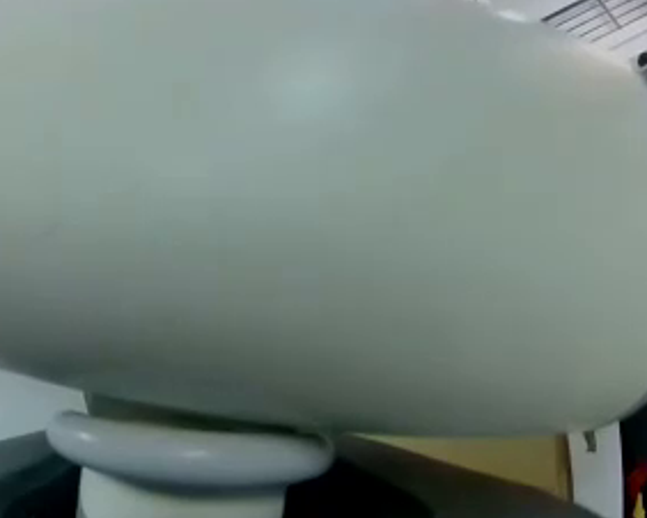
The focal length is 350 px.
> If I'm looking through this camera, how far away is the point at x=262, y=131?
3.8 cm
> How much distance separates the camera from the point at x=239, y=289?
4.1 cm
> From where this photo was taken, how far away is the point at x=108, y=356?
4.4 cm
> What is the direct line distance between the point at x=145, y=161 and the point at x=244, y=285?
1.9 cm
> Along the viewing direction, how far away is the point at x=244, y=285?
4.1 cm
